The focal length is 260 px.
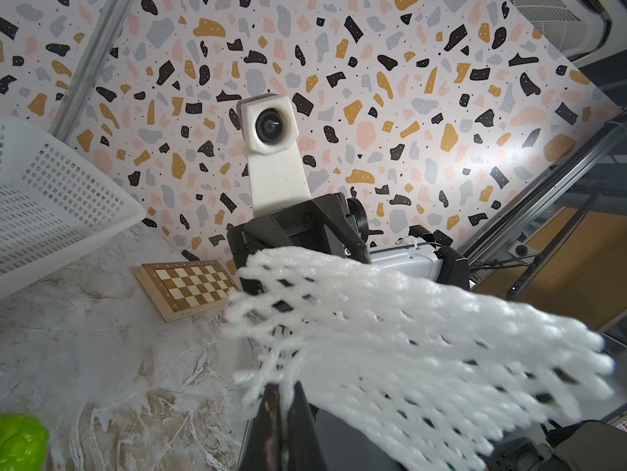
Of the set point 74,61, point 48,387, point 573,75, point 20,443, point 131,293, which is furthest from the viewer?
point 573,75

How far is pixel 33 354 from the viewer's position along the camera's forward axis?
11.34 inches

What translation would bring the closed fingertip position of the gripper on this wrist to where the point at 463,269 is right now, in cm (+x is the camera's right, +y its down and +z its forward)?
(20.9, -1.0, 28.6)

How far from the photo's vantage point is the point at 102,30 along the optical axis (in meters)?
0.573

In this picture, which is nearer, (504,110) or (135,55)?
(135,55)

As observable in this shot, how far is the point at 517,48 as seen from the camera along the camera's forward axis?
68.4cm

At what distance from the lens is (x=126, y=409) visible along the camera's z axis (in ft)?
1.047

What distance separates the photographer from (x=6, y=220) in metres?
0.378

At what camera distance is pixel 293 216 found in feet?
0.644

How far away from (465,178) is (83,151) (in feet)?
3.311

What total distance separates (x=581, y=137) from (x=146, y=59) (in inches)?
41.88

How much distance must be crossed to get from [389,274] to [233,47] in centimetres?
72.8

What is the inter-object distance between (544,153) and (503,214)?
0.542 ft

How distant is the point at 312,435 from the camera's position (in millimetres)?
67

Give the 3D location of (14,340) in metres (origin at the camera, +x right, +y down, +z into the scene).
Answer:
(-0.366, 0.120, 0.283)

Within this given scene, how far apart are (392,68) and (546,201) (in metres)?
0.475

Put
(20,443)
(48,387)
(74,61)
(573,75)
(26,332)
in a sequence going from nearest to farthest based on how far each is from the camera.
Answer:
(20,443), (48,387), (26,332), (74,61), (573,75)

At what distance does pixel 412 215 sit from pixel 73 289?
2.462 feet

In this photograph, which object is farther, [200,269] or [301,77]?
[301,77]

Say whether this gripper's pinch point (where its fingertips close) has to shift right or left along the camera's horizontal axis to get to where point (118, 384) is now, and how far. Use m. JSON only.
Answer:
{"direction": "left", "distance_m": 0.262}

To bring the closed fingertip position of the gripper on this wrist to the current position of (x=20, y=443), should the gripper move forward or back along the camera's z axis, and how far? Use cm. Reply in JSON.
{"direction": "forward", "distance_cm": 9.7}

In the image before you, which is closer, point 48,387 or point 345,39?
point 48,387

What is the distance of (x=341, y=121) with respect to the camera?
27.33 inches

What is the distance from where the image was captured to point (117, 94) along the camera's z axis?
2.071ft

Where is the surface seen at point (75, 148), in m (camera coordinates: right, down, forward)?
(-0.634, -0.217, 0.651)

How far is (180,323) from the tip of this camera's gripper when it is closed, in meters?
0.488

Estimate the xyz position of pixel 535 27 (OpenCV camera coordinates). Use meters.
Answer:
(0.502, -0.445, 0.678)
